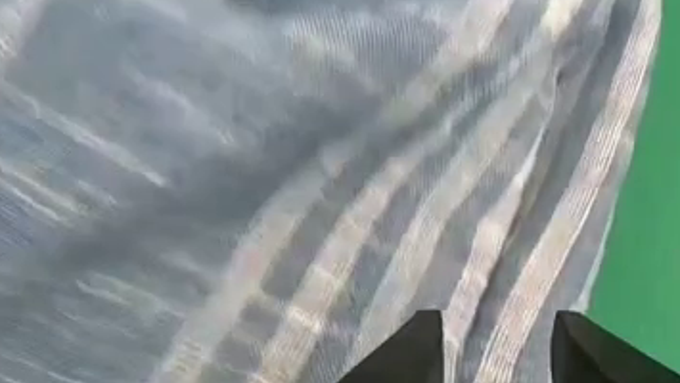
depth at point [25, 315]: 0.143 m
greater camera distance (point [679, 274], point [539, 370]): point [679, 274]
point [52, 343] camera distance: 0.142 m
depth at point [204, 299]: 0.142 m
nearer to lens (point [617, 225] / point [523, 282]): point [523, 282]
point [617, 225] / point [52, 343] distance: 0.158 m
